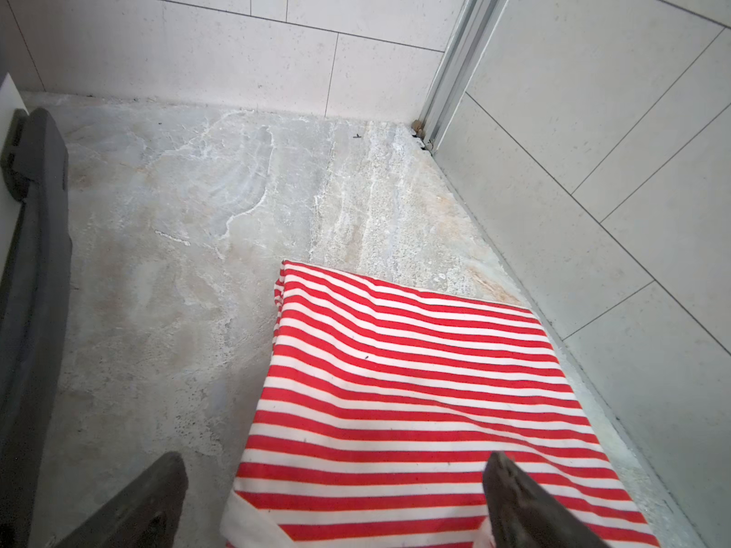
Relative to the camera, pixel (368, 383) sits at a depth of 7 in.
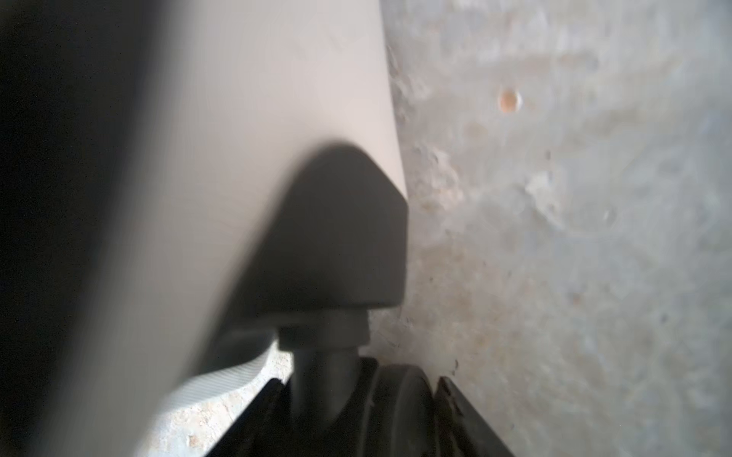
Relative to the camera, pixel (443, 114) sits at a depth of 5 in.
